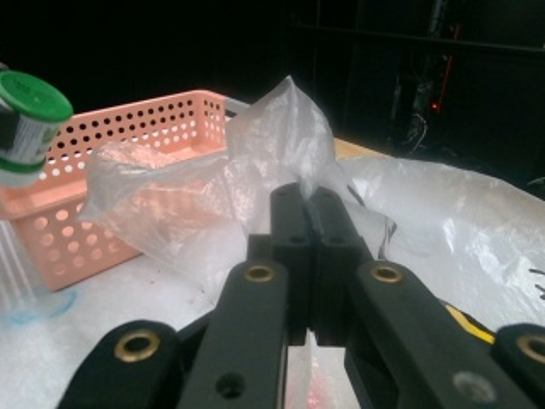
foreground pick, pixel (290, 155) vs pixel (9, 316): pixel (290, 155)
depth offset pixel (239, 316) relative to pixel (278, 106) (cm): -8.9
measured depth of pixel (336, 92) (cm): 153.3
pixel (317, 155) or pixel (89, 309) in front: pixel (317, 155)
